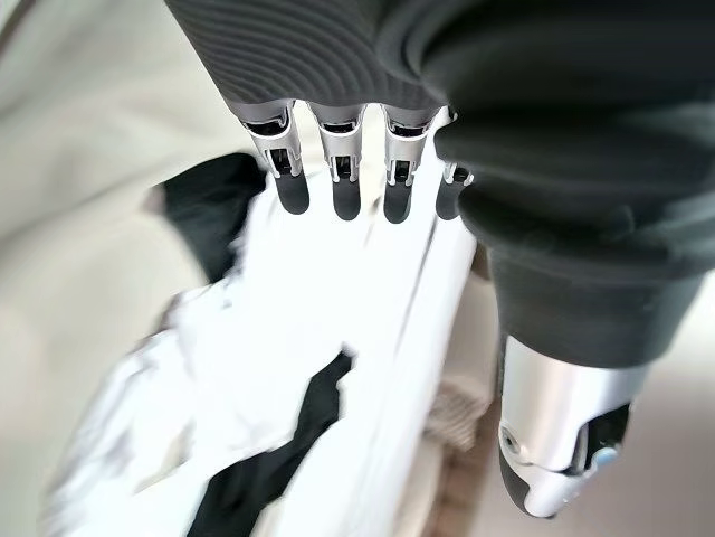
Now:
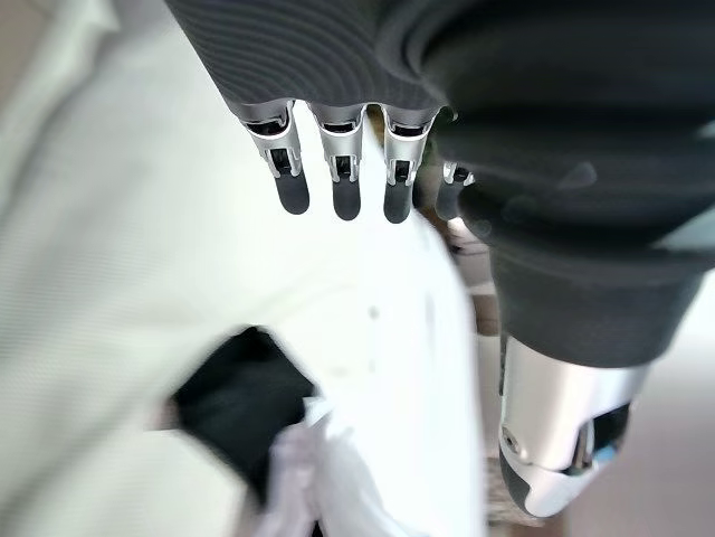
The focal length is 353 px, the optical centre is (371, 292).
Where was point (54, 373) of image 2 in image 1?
[65, 142]
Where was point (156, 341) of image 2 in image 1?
[159, 143]
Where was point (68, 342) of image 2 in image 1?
[80, 118]
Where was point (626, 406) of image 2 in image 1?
on the gripper
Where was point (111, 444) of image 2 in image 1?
[109, 218]
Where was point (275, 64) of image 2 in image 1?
on the gripper
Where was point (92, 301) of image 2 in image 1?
[104, 86]
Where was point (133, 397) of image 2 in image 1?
[132, 185]
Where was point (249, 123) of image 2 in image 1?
on the gripper
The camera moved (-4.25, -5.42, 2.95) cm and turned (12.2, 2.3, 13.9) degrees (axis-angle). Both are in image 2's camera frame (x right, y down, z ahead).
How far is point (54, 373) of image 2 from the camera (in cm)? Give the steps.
Same point in image 1: (65, 142)
Lens distortion: small
With the camera's turn undone = (65, 142) rotated by (-12.2, -2.3, -13.9) degrees = (35, 297)
Disparity in y = 297 − 373 = -76 px
Pixels from centre = 297 − 292 = 5 px
Depth = (focal length × move down − pixels from centre × move ahead) ÷ disparity = (353 × (-5.42) − 5 × 2.95) ÷ (-76) = (-1913.26 − 14.75) ÷ (-76) = -1928.01 ÷ (-76) = 25.4 cm
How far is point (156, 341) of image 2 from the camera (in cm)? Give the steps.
Same point in image 1: (159, 143)
Lens distortion: small
With the camera's turn undone = (159, 143) rotated by (-12.2, -2.3, -13.9) degrees = (130, 276)
Disparity in y = 276 − 341 = -65 px
Pixels from centre = 276 − 292 = -16 px
Depth = (focal length × move down − pixels from centre × move ahead) ÷ disparity = (353 × (-5.42) − (-16) × 2.95) ÷ (-65) = (-1913.26 − (-47.2)) ÷ (-65) = -1866.06 ÷ (-65) = 28.7 cm
